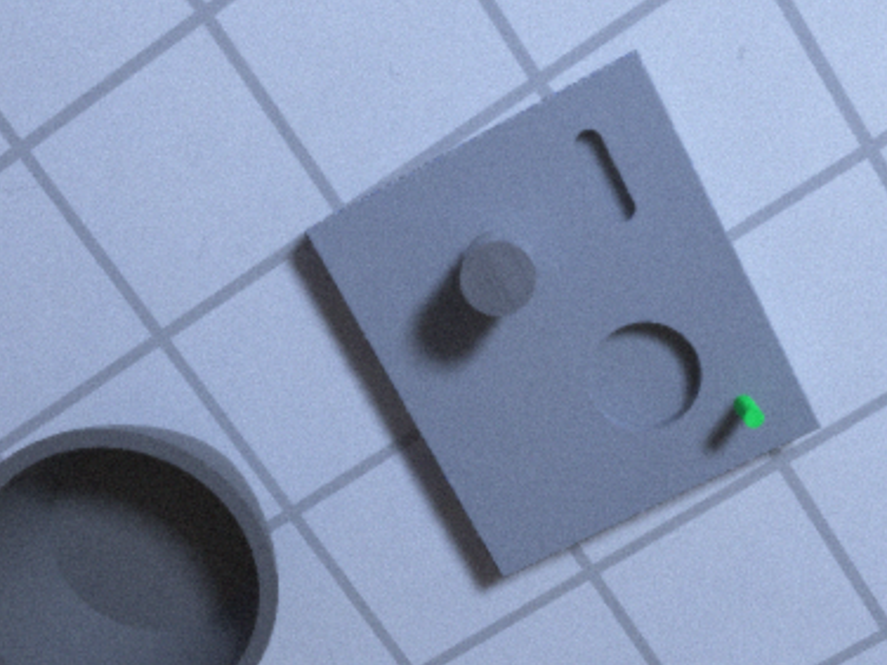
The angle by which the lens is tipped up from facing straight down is 14 deg.
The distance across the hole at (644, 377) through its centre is 2.5cm.
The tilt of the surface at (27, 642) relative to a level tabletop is 75 deg.
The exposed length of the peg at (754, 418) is 1.0cm.
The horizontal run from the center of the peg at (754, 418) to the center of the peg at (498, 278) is 6.3cm.
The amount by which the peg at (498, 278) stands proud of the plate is 1.7cm.
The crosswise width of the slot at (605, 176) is 0.6cm.
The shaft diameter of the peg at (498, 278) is 1.5cm.
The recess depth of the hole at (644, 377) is 0.4cm.
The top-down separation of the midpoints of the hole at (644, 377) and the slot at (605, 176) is 4.5cm.
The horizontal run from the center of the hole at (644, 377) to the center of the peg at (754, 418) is 2.3cm.
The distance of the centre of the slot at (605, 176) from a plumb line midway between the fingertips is 5.1cm.
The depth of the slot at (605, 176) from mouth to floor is 0.3cm.
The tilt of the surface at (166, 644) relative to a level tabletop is 69 deg.
